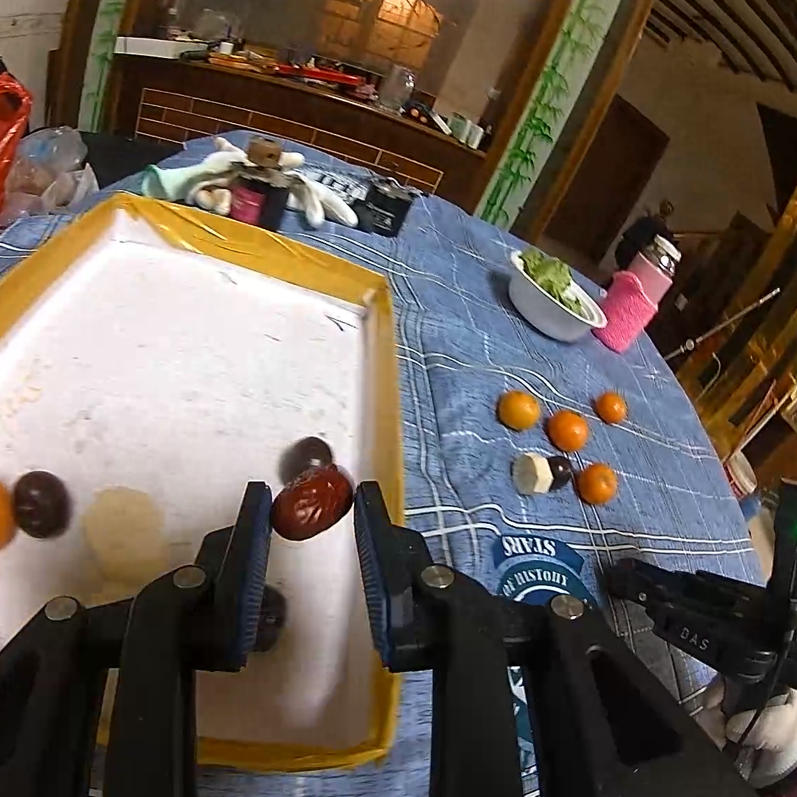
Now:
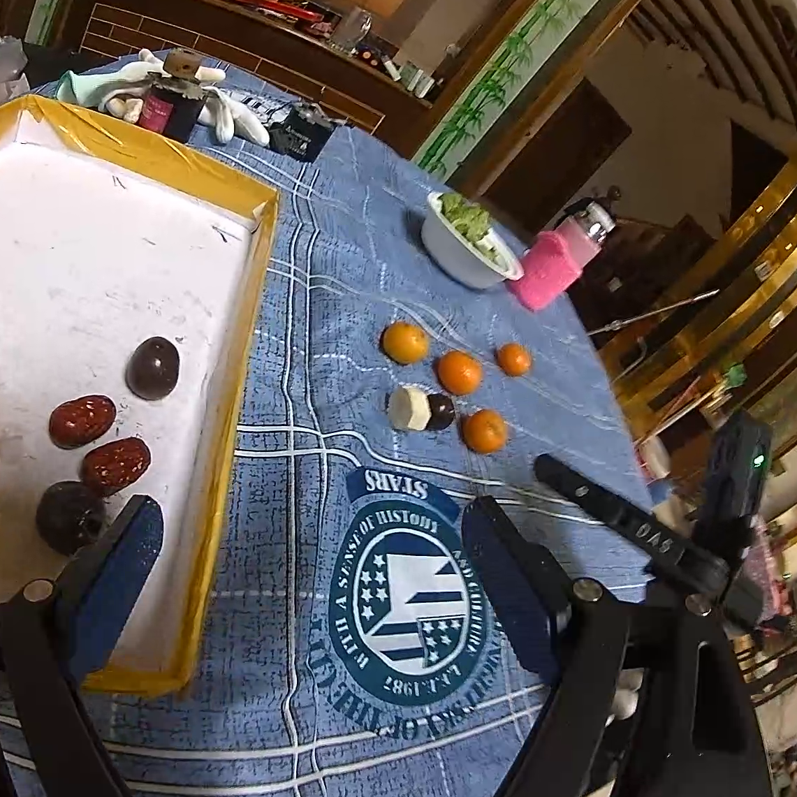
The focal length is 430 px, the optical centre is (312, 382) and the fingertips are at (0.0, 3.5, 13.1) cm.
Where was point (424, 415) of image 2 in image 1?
[547, 478]
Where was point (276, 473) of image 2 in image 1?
[432, 551]
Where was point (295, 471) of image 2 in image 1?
[448, 548]
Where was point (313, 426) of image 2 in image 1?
[456, 504]
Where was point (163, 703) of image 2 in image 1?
[348, 771]
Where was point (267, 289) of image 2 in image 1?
[389, 374]
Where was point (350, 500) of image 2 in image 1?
[495, 567]
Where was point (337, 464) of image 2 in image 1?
[483, 537]
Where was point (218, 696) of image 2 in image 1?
[399, 758]
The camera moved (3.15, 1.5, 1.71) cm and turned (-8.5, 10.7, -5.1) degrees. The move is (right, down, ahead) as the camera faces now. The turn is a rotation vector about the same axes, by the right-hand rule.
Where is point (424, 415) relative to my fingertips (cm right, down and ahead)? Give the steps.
Match in image 1: (547, 478)
Lens distortion: too large to triangulate
Estimated depth ≈ 26.5 cm
Right of the camera = (x − centre x) × depth / focal length = (424 − 312) × 26.5 / 430 = 6.9 cm
Down from the camera = (y − centre y) × depth / focal length = (415 − 382) × 26.5 / 430 = 2.0 cm
Offset = (right, down, depth) − fingertips = (6.9, 2.0, 26.5) − (0.0, 3.5, 13.1) = (6.9, -1.5, 13.4) cm
Would the fingertips close on that exact spot? no
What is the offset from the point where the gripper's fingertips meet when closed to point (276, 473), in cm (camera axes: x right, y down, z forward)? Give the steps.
Match in image 1: (432, 551)
Lens distortion: too large to triangulate
Estimated depth ≈ 20.3 cm
Right of the camera = (x − centre x) × depth / focal length = (276 − 312) × 20.3 / 430 = -1.7 cm
Down from the camera = (y − centre y) × depth / focal length = (473 − 382) × 20.3 / 430 = 4.3 cm
Offset = (right, down, depth) − fingertips = (-1.7, 4.3, 20.3) − (0.0, 3.5, 13.1) = (-1.7, 0.8, 7.2) cm
Would the fingertips close on that exact spot? no
